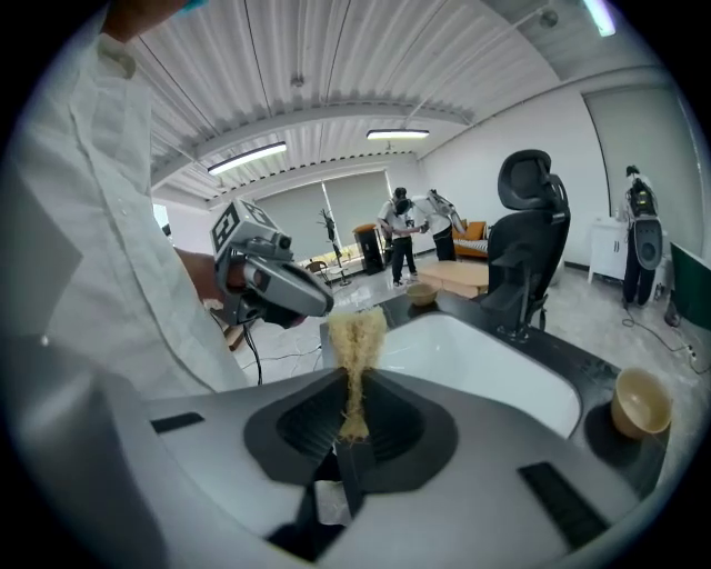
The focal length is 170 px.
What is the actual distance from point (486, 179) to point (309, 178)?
382.1cm

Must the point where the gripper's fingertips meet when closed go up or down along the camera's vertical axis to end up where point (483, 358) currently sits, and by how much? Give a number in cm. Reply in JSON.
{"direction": "down", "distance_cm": 10.0}

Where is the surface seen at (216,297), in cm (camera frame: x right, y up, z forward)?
(-19.3, -1.5, 18.7)

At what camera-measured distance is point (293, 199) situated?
355.4 centimetres

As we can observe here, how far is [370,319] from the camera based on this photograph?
116 mm

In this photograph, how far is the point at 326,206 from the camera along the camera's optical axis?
3740 millimetres

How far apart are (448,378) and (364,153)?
15.281 ft

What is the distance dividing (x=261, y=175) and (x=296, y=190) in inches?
34.32

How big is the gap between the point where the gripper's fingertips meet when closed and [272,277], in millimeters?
111

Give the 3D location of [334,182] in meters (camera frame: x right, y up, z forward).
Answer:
(-0.564, 2.499, 3.665)

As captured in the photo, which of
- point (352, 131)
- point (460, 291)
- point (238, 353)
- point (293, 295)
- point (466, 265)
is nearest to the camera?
point (293, 295)

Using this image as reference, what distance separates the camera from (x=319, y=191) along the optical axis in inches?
143.26

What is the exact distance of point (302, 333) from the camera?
7.052 feet

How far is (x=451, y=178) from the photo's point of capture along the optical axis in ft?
10.582

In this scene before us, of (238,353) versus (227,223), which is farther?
(238,353)

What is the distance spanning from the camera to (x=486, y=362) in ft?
0.911

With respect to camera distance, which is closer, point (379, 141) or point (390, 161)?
point (379, 141)

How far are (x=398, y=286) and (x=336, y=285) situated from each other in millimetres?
1559

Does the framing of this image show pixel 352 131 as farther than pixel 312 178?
No

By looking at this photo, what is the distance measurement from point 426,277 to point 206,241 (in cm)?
465.9

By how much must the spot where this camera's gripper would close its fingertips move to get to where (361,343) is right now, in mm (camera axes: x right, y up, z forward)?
(9, 14, 2)

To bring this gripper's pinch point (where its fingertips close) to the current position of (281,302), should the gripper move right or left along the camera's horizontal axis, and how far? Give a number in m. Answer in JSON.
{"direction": "left", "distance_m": 0.072}

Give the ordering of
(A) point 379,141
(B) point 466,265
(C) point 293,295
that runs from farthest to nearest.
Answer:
(A) point 379,141
(B) point 466,265
(C) point 293,295

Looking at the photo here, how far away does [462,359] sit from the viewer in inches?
12.30

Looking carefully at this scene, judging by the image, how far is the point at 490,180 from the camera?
2.416 metres

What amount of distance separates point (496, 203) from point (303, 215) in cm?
411.6

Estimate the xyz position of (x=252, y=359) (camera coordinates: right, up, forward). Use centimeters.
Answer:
(-133.0, -92.8, 181.3)
